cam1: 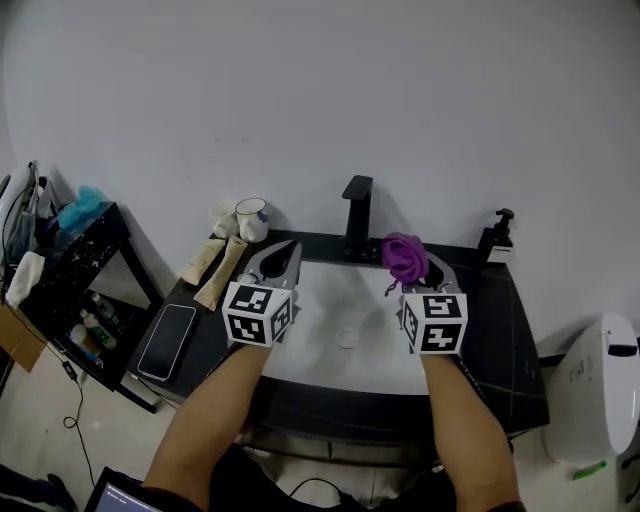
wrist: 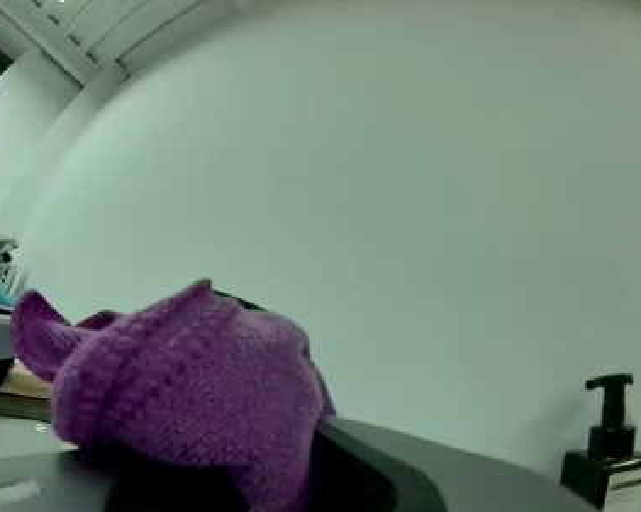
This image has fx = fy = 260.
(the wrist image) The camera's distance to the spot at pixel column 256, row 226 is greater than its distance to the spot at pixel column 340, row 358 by 12.4 centimeters.
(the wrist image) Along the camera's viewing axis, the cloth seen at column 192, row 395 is 5.8 centimeters out.
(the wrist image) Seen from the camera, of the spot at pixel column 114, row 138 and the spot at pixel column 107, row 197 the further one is the spot at pixel column 114, row 138.
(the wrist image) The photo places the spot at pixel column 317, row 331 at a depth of 27.6 centimeters.
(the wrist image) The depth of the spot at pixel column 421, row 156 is 35.3 centimeters.
